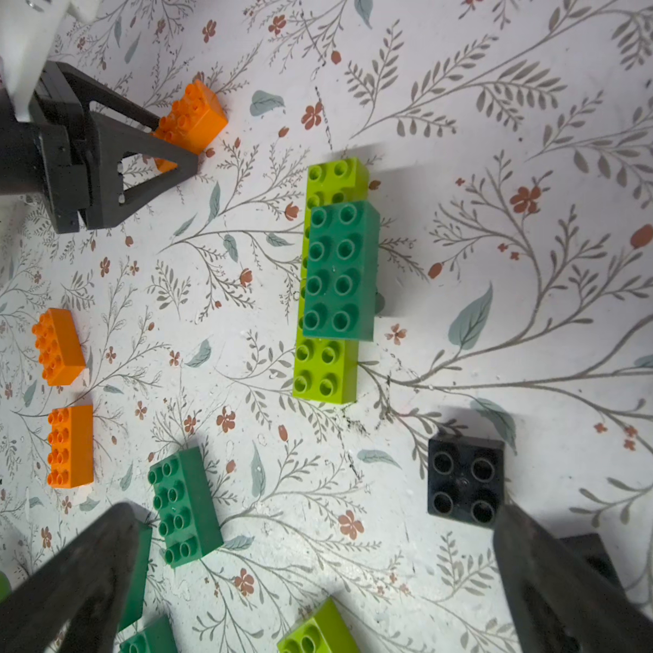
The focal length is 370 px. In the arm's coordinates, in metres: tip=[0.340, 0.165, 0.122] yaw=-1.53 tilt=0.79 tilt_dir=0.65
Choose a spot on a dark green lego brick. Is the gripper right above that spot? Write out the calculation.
Dark green lego brick: at (188, 524)
Spot straight below the gripper: (425, 456)
Offset right in the picture ~ -0.152 m
Offset up in the picture ~ -0.052 m
Picture right, in the arm's axes = (cos(yaw), sin(yaw)) = (cos(-1.53), sin(-1.53)) = (0.041, -0.999)
Picture up, in the arm's axes = (-sin(yaw), cos(yaw)) = (0.999, 0.041)
Move = offset right * picture right + offset up * picture up = -0.152 * (0.041, -0.999) + (-0.052) * (0.999, 0.041) = (-0.058, 0.150) m
Target = tip + move = (0.340, 0.165) + (-0.058, 0.150) = (0.282, 0.315) m
Distance to move = sqrt((-0.058)**2 + 0.150**2) = 0.161 m
Lined up (within 0.02 m)? 0.161 >= 0.02, so no
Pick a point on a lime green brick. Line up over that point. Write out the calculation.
Lime green brick: at (326, 627)
Spot straight below the gripper: (425, 456)
Offset right in the picture ~ -0.054 m
Offset up in the picture ~ -0.086 m
Picture right, in the arm's axes = (cos(yaw), sin(yaw)) = (cos(-1.53), sin(-1.53)) = (0.041, -0.999)
Picture up, in the arm's axes = (-sin(yaw), cos(yaw)) = (0.999, 0.041)
Move = offset right * picture right + offset up * picture up = -0.054 * (0.041, -0.999) + (-0.086) * (0.999, 0.041) = (-0.088, 0.050) m
Target = tip + move = (0.340, 0.165) + (-0.088, 0.050) = (0.252, 0.215) m
Distance to move = sqrt((-0.088)**2 + 0.050**2) = 0.101 m
Lined up before the move (within 0.02 m)? 0.101 >= 0.02, so no
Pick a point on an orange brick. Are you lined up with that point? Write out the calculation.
Orange brick: at (61, 359)
Spot straight below the gripper: (425, 456)
Offset right in the picture ~ -0.321 m
Offset up in the picture ~ 0.053 m
Picture right, in the arm's axes = (cos(yaw), sin(yaw)) = (cos(-1.53), sin(-1.53)) = (0.041, -0.999)
Picture up, in the arm's axes = (-sin(yaw), cos(yaw)) = (0.999, 0.041)
Move = offset right * picture right + offset up * picture up = -0.321 * (0.041, -0.999) + 0.053 * (0.999, 0.041) = (0.040, 0.323) m
Target = tip + move = (0.340, 0.165) + (0.040, 0.323) = (0.380, 0.488) m
Distance to move = sqrt(0.040**2 + 0.323**2) = 0.325 m
Lined up (within 0.02 m)? 0.325 >= 0.02, so no
